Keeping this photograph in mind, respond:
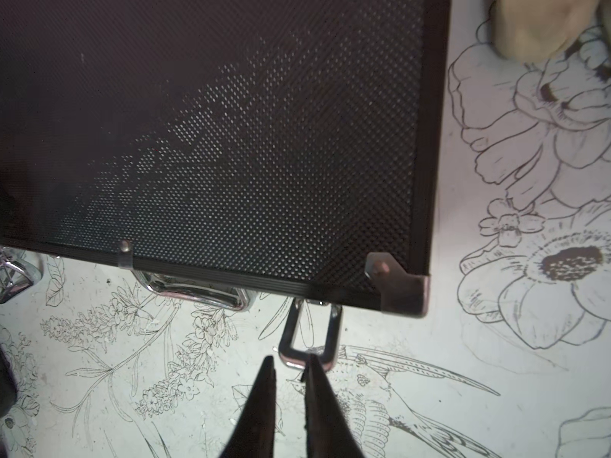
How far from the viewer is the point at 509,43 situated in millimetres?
119

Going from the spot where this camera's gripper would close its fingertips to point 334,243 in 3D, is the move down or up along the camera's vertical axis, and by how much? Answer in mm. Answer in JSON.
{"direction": "up", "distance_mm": 44}

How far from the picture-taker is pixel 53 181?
5.91 inches

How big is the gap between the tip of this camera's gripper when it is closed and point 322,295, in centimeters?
2.9

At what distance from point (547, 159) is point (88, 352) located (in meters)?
0.40

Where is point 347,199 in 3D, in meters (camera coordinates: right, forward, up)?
(0.016, 0.098, 0.011)

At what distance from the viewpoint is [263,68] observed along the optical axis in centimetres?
10.3

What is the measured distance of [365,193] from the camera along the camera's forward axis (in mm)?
96

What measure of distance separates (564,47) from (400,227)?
0.10 meters

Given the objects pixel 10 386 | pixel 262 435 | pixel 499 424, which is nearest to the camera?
pixel 262 435

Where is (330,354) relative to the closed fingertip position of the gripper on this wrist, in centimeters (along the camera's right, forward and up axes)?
(1.5, 0.4, 0.5)

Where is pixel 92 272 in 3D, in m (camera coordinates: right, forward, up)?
(-0.209, 0.240, -0.040)

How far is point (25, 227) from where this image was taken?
0.537 ft

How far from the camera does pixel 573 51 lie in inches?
4.81

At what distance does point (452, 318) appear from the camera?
0.15 m

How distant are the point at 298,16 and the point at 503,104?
0.352 ft

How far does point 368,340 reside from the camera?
0.17 m

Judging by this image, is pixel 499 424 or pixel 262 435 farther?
pixel 499 424

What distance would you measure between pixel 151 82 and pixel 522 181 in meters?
0.19

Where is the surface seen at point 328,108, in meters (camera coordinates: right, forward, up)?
(0.008, 0.097, 0.042)

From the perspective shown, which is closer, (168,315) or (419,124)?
(419,124)

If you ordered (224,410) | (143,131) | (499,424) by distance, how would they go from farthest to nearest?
(224,410) > (499,424) > (143,131)

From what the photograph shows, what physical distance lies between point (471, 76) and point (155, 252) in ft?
0.60

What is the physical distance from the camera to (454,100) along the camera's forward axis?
13.7 cm

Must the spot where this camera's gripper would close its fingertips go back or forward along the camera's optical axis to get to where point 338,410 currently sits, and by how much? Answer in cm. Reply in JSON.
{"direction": "back", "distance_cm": 2.5}

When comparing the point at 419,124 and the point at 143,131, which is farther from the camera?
the point at 143,131

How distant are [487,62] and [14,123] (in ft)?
0.93
